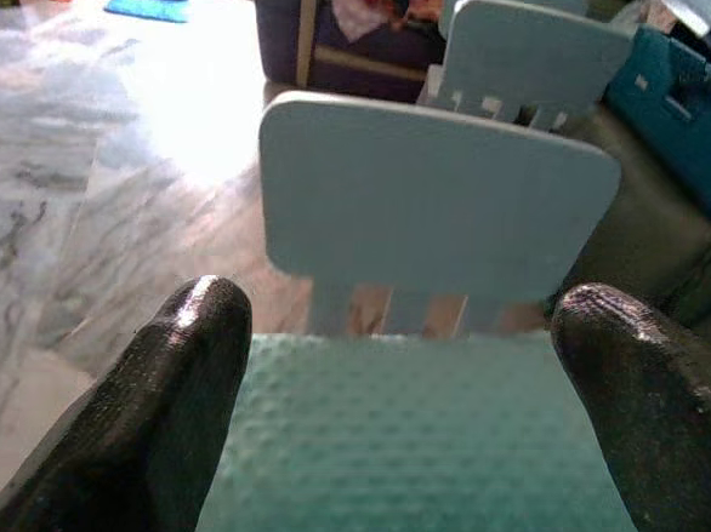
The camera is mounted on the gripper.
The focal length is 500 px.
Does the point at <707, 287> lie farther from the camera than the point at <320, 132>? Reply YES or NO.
YES.
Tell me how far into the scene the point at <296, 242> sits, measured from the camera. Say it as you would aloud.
Five hundred sixteen millimetres.
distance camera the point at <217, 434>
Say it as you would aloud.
Eighty-eight millimetres.
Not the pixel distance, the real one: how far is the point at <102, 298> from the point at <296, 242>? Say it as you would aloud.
Seven hundred twenty-nine millimetres.
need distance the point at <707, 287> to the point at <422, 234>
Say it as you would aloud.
Five hundred seventy-two millimetres.
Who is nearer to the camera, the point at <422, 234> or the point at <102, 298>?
The point at <422, 234>.
